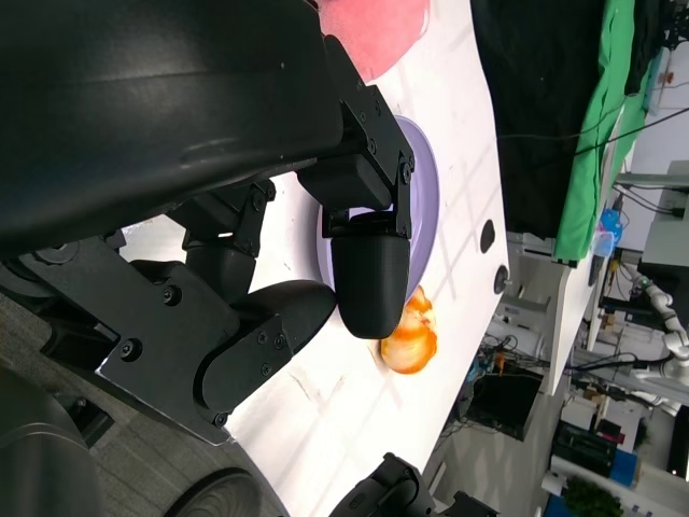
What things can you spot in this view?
I can see black robotic fingers, a purple plate or bowl, a bread-like item, something pink, a white table, green and black cloth, and a cluttered room behind.

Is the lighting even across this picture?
No, the white tabletop is very bright while the gripper is quite dark.

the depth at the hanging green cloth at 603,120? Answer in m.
It's roughly 0.86 m from the lens.

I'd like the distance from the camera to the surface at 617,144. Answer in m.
About 1.09 m from the camera.

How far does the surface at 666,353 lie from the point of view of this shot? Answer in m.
It's about 2.17 m away.

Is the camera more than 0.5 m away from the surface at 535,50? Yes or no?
Yes.

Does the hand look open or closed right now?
It looks partly open.

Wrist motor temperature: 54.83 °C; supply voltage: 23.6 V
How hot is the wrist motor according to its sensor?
The wrist motor temperature reads 54.83 °C.

